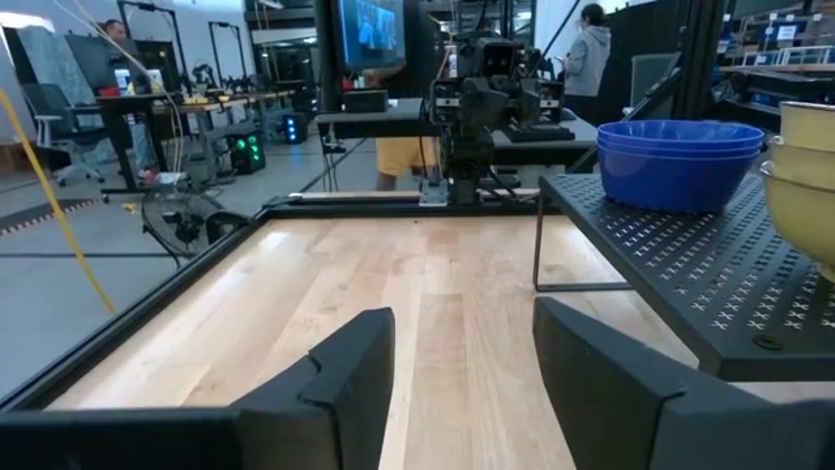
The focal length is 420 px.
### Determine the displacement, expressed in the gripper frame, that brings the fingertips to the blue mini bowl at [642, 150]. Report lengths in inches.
I'd say 6.3 inches right, 0.4 inches up and 9.1 inches forward.

